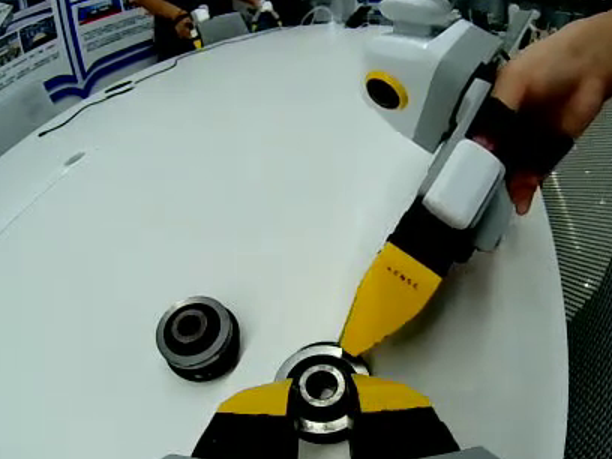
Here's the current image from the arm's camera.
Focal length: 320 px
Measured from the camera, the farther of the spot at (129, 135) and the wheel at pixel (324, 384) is the spot at (129, 135).
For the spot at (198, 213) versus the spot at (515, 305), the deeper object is the spot at (198, 213).
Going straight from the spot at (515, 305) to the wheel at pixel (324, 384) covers 125 millimeters.
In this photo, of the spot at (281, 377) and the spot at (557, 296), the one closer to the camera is the spot at (281, 377).
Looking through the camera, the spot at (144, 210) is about 262 millimeters away.
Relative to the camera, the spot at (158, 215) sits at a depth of 255 millimeters.
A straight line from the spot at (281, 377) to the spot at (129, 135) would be 444 millimeters long.
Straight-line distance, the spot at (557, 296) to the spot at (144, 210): 333 millimeters.
